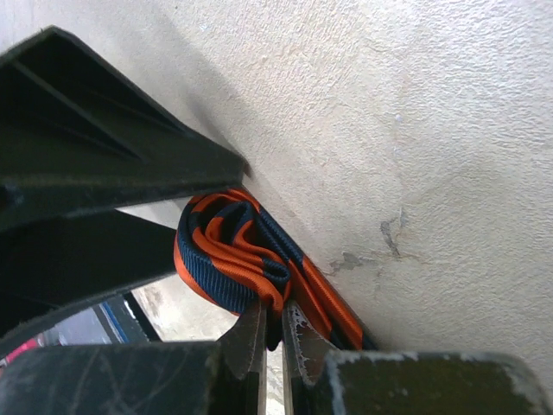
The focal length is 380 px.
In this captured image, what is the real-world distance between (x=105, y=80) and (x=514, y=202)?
0.429 feet

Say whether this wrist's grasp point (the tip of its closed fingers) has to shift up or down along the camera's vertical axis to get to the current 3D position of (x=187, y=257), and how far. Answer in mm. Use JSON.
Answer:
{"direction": "up", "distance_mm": 19}

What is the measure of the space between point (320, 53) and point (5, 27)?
1.186ft

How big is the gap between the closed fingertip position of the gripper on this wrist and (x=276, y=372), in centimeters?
6.5

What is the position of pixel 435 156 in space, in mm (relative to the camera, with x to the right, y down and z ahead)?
(40, -13, 94)

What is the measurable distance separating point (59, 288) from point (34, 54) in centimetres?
9.3

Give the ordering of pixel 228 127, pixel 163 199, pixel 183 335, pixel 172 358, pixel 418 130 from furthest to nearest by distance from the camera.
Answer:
pixel 183 335
pixel 228 127
pixel 163 199
pixel 418 130
pixel 172 358

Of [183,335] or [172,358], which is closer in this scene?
[172,358]

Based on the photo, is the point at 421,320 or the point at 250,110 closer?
the point at 421,320

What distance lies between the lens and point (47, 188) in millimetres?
103

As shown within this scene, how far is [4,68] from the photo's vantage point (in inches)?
4.38

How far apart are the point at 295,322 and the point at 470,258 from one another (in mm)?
51

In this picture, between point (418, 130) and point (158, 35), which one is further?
point (158, 35)

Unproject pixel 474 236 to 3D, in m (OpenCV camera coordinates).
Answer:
(0.050, 0.007, 0.094)

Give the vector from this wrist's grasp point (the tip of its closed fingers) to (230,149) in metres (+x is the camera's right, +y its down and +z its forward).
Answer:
(-0.019, -0.062, 0.010)

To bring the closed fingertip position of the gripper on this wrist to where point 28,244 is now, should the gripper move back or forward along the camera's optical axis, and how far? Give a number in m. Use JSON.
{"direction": "forward", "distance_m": 0.020}

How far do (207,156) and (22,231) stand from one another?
9.5cm

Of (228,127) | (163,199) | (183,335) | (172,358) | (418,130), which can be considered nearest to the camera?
(172,358)

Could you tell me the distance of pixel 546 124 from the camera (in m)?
0.075

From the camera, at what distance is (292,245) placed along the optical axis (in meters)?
0.145

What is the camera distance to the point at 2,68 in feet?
0.362

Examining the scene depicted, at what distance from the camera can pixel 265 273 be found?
0.446 ft

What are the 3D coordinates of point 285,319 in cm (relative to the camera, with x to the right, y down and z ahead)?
(0.3, 3.6, 12.2)

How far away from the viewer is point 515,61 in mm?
75

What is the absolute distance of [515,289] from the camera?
0.297 ft

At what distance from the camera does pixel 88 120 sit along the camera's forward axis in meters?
0.121

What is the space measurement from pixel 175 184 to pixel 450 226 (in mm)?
87
